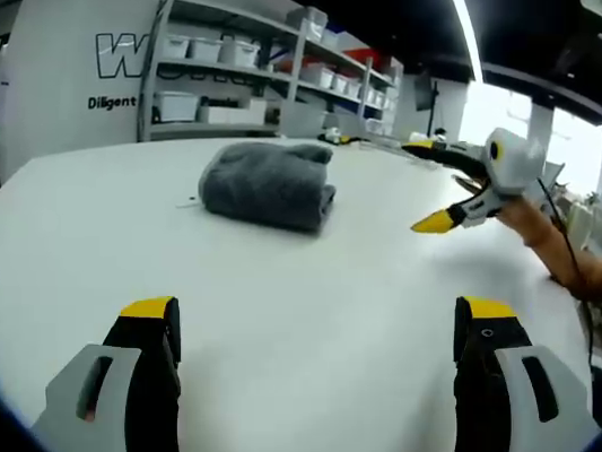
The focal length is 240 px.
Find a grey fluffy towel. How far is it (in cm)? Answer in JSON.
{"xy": [259, 182], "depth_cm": 28.4}
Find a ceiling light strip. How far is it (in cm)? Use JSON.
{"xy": [470, 38], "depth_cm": 240.7}
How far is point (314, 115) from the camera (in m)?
2.57
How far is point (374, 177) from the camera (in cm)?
67.5
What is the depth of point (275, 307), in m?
0.17
